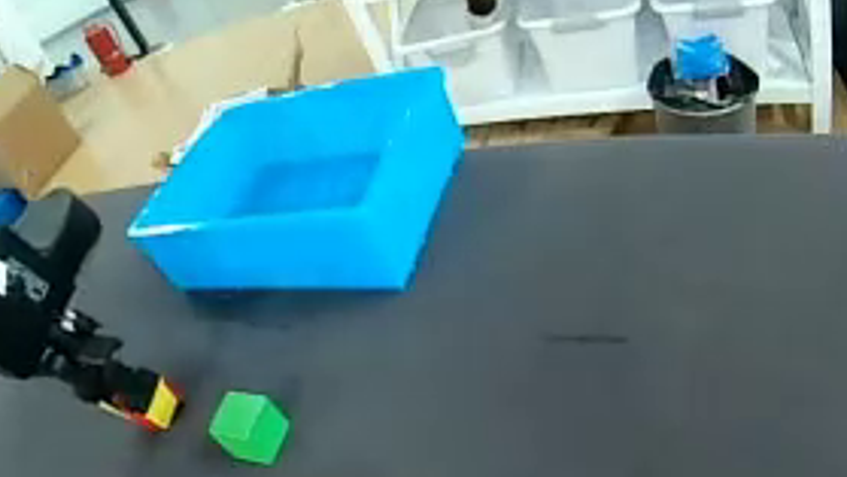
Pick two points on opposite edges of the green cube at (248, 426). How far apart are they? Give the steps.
True size ≈ 4.4 cm
Opposite edges: (217, 411), (285, 445)
Apparent size = √((285 − 217)² + (445 − 411)²) = 76 px
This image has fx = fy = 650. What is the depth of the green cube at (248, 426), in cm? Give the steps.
Depth = focal length × true size / apparent size = 650 × 4.4 / 76 = 37.6 cm
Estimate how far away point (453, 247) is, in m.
0.427
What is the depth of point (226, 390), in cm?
41.8
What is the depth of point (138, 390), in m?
0.361
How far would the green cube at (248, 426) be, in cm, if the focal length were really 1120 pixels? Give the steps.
Depth = focal length × true size / apparent size = 1120 × 4.4 / 76 = 64.8 cm
